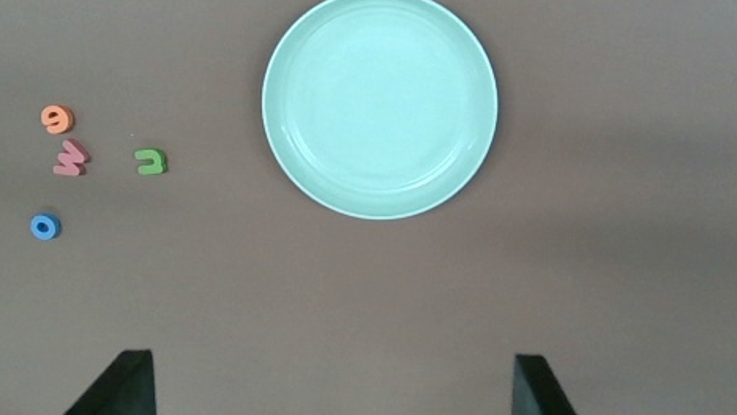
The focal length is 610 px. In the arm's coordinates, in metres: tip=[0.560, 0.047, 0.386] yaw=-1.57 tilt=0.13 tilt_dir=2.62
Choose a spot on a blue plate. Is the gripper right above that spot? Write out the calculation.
Blue plate: pixel (381, 95)
Where the gripper would land: (391, 113)
Gap right in the image ≈ -0.009 m
Gap up in the image ≈ 0.016 m
Image right, in the arm's axes = (cos(yaw), sin(yaw)) = (cos(-1.57), sin(-1.57)) = (0.001, -1.000)
Image up, in the arm's axes = (-sin(yaw), cos(yaw)) = (1.000, 0.001)
Move = gap right × image right + gap up × image up = -0.009 × (0.001, -1.000) + 0.016 × (1.000, 0.001) = (0.016, 0.009) m
Target = tip + move = (0.560, 0.047) + (0.016, 0.009) = (0.576, 0.056) m
Length of the move = √(0.016² + 0.009²) = 0.018 m
Lined up (within 0.02 m)? 0.018 < 0.02, so yes
